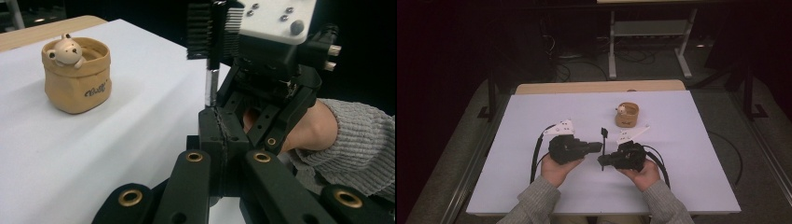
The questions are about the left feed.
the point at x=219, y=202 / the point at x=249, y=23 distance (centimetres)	20.1
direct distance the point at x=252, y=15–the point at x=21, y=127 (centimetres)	28.5
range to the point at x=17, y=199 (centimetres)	19.0
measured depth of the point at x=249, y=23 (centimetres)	12.5
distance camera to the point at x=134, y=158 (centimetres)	25.4
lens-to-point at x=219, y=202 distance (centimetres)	24.3
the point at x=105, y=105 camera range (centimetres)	30.5
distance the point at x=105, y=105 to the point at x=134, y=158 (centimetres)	10.5
